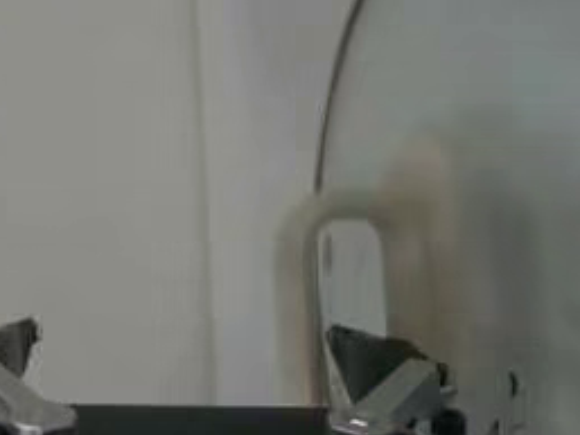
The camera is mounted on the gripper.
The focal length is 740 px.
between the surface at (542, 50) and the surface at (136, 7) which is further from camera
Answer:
The surface at (136, 7) is deeper.
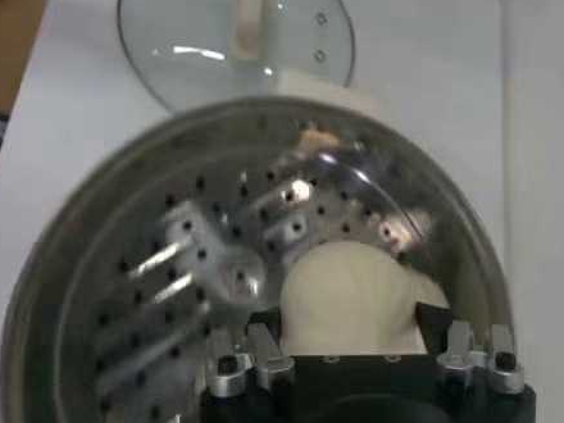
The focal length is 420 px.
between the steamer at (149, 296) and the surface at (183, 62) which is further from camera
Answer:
The surface at (183, 62) is deeper.
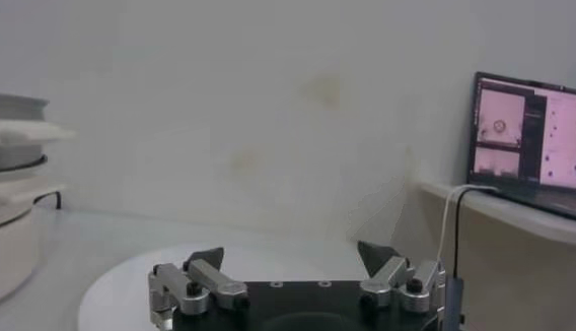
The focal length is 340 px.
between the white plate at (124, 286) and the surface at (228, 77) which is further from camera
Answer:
The surface at (228, 77) is deeper.
